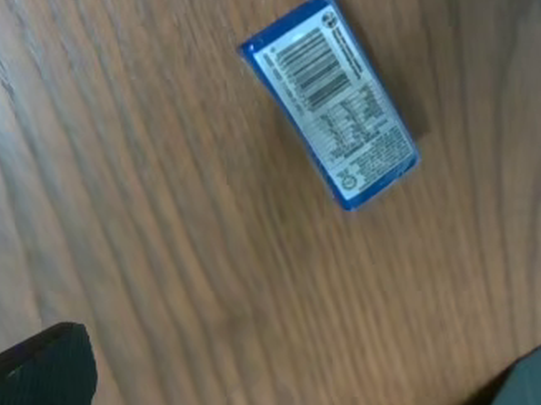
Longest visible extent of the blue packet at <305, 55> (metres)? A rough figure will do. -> 0.08 m.
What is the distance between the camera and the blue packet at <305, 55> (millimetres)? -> 196 mm.
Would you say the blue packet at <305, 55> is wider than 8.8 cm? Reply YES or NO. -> NO.
